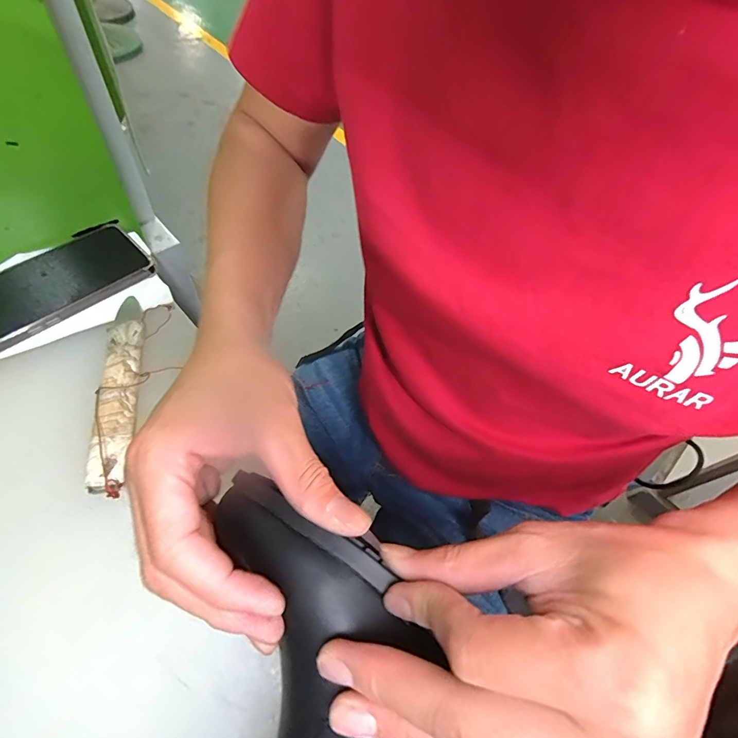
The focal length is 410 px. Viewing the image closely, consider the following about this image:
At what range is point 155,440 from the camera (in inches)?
7.28

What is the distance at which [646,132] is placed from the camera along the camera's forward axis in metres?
0.152

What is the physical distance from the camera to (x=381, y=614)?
0.184m

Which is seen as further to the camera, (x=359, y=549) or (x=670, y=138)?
(x=359, y=549)

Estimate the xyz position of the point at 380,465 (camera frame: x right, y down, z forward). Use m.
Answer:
(0.013, 0.110, 0.463)

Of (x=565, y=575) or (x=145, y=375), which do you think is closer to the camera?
(x=565, y=575)

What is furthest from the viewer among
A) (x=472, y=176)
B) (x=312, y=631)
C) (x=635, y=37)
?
(x=472, y=176)

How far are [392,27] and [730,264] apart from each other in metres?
0.193

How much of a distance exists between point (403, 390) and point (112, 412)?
221 mm

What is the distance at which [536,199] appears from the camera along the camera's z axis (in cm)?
18.9

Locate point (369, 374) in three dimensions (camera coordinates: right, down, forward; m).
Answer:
(0.000, 0.005, 0.370)

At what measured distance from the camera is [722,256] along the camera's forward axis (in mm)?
160

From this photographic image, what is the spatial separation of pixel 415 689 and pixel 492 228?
0.205 meters

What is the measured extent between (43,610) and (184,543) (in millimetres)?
158

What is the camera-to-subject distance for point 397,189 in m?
0.242

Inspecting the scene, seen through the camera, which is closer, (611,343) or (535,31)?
(535,31)

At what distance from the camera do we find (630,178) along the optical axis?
16.3 cm

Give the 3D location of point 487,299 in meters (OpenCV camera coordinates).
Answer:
(0.068, -0.040, 0.231)

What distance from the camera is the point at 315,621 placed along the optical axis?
0.607ft

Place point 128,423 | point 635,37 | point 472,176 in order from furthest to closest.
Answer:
point 128,423 → point 472,176 → point 635,37

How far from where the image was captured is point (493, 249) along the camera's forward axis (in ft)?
0.712

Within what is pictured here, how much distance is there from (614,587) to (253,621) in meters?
0.145

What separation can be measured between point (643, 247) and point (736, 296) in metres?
0.040
